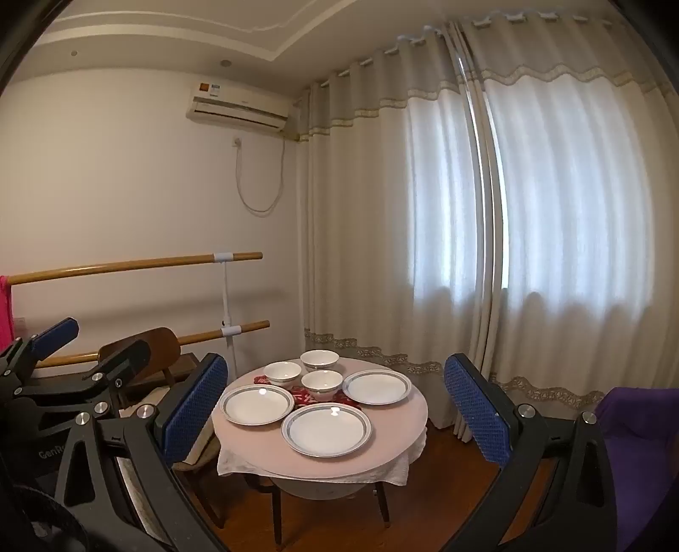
The camera's distance to point (341,185) comes out to 184 cm.
The scene depth at point (447,351) is 142 cm.
Of the two, point (392,409) and point (285,475), the one nearest the camera is point (285,475).
Measured from the camera, point (229,249) is 190 cm away.
Of point (472,159) and point (198,84), the one nearer the lens is point (472,159).
